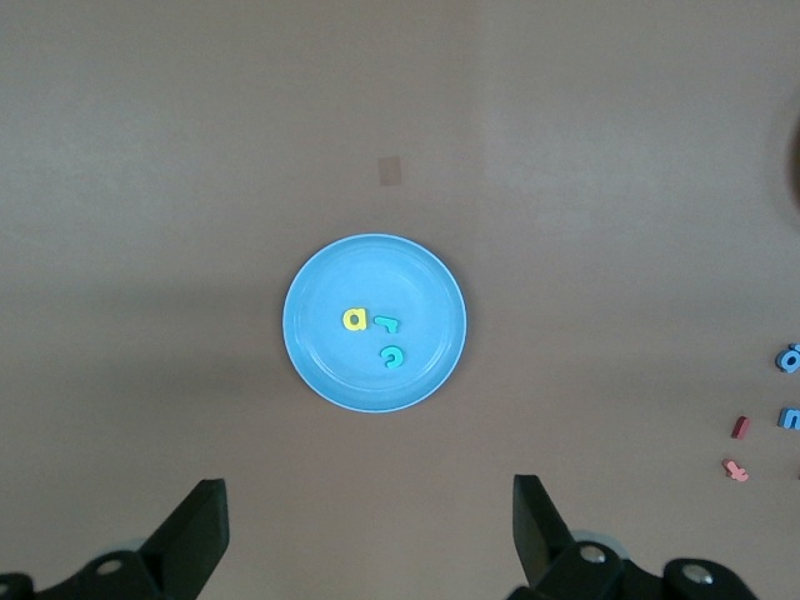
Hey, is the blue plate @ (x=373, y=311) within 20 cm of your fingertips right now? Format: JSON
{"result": false}

